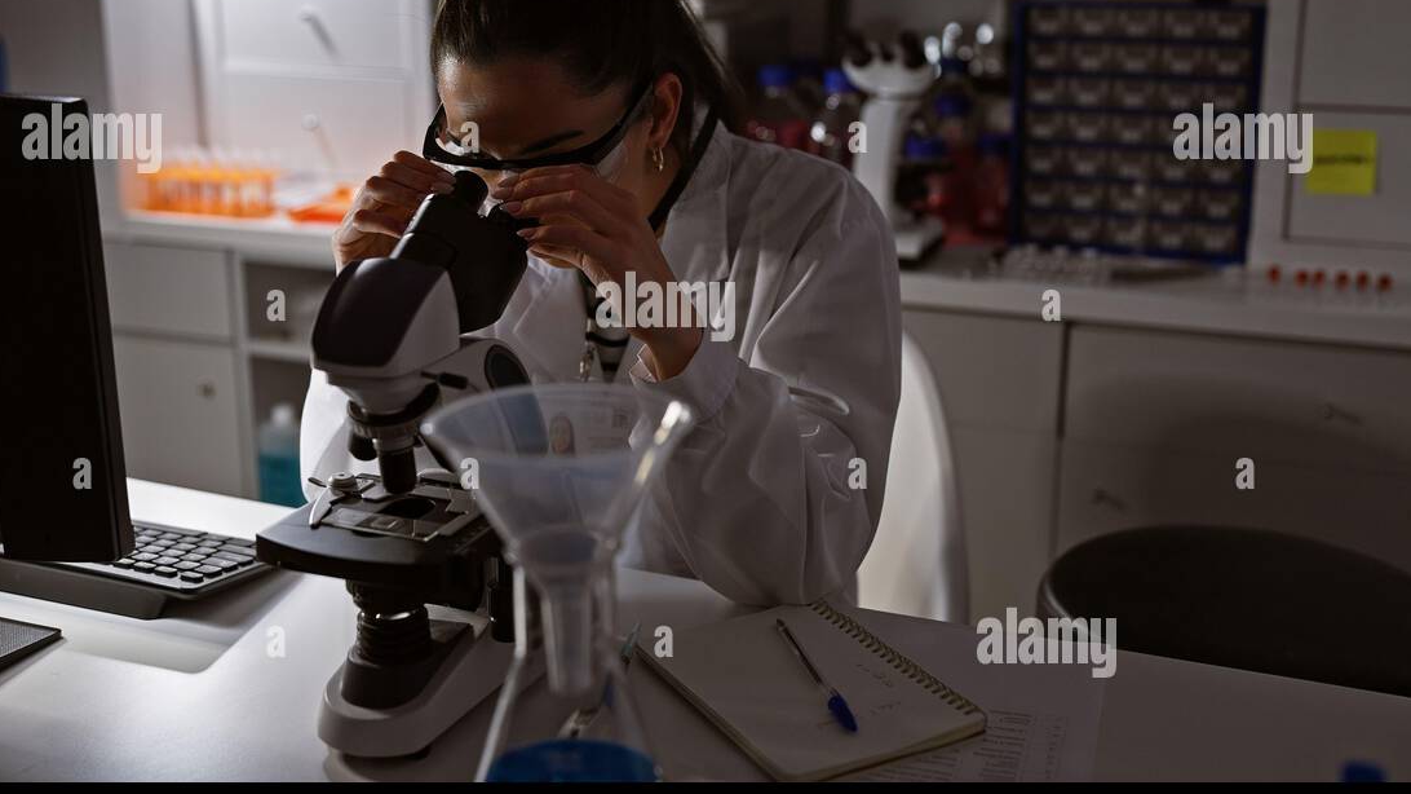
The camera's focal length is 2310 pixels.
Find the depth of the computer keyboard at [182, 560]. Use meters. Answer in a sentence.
The camera sees the computer keyboard at [182, 560] at a depth of 1.59 m.

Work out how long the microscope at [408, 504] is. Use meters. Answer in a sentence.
End to end, the microscope at [408, 504] spans about 0.33 m.

